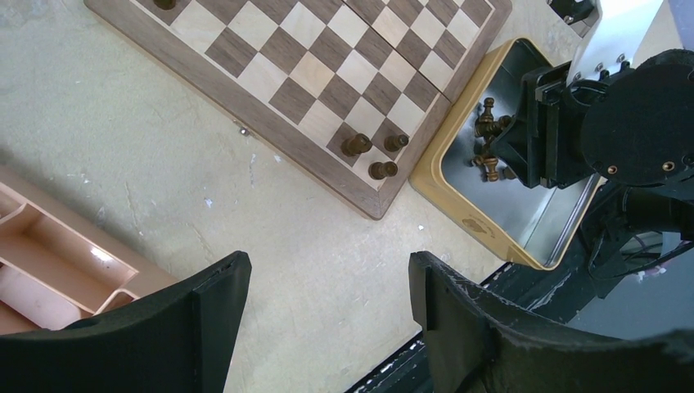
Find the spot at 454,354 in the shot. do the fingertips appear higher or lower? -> higher
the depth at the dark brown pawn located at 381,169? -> 306 mm
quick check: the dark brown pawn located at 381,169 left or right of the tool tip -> right
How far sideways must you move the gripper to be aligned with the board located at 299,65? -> left by 37 mm
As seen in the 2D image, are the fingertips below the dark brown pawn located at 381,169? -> yes
